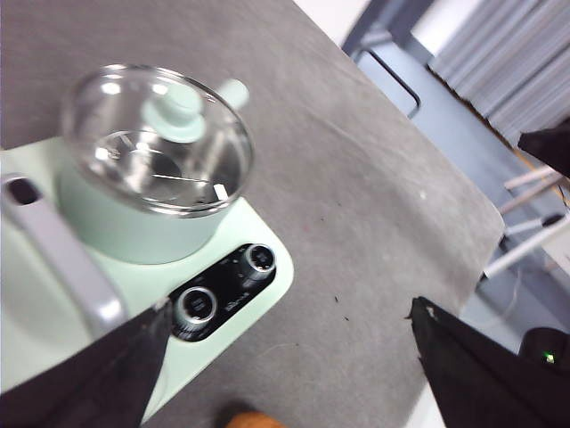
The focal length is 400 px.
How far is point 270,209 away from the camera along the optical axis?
1.817 feet

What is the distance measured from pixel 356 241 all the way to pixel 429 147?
1.272 ft

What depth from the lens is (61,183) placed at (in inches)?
13.25

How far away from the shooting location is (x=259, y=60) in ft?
2.45

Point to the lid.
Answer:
[156, 137]

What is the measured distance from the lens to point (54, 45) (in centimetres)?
52.9

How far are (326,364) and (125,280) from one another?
0.24 m

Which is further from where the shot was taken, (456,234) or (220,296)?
(456,234)

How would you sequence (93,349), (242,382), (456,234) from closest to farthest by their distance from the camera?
(93,349), (242,382), (456,234)

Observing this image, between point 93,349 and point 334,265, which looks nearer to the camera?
point 93,349

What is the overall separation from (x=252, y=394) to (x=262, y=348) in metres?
0.05

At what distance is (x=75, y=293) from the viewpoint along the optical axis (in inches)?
10.41

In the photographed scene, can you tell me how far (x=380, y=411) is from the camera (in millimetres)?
463

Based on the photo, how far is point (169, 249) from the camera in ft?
1.16

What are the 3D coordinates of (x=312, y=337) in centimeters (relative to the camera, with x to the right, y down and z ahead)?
(2.4, 14.4, 47.4)

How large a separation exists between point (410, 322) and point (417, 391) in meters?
0.09

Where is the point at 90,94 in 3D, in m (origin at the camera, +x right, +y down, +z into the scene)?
(-0.163, -0.097, 0.329)

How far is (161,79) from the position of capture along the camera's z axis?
371 mm
